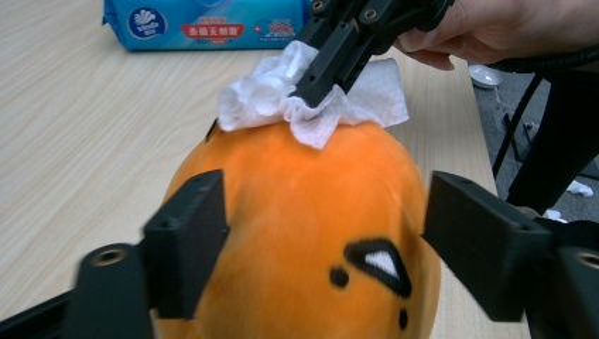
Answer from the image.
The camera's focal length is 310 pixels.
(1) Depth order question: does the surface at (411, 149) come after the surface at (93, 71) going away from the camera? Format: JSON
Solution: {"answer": false}
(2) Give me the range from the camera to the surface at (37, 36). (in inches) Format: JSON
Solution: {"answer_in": 12.8}
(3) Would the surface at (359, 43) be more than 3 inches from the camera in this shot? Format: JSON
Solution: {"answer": true}
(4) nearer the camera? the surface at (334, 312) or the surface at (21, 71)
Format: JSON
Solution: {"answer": "surface at (334, 312)"}
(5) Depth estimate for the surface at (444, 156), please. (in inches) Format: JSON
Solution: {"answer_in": 9.8}
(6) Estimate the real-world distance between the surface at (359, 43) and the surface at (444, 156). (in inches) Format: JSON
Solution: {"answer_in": 6.1}
